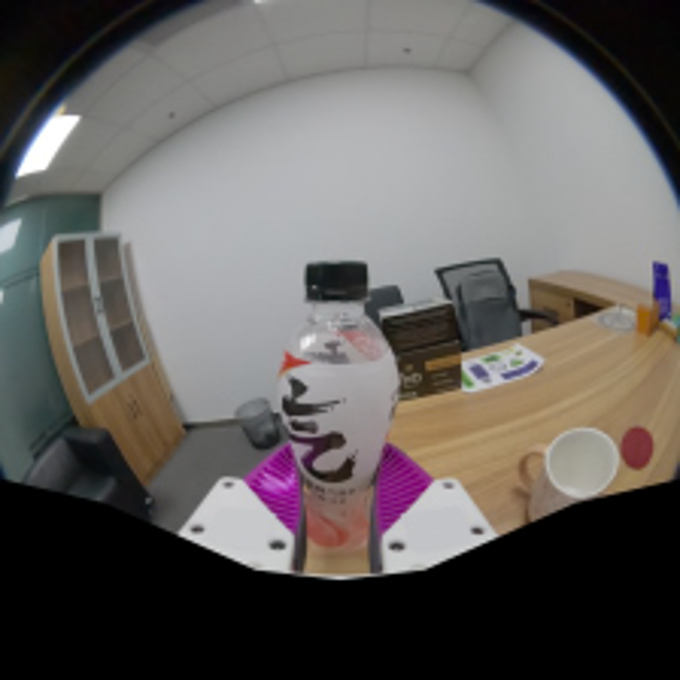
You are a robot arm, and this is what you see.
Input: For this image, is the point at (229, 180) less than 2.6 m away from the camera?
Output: yes
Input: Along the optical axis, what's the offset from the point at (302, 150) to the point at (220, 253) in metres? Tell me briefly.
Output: 0.22 m farther.
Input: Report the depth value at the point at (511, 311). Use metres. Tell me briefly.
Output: Maybe 1.12 m.
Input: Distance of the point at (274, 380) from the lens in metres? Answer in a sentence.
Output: That's 1.88 m.
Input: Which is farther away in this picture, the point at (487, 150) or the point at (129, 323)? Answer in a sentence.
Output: The point at (129, 323), it's more distant.
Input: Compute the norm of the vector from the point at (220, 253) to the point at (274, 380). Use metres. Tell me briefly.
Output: Around 1.00 m.
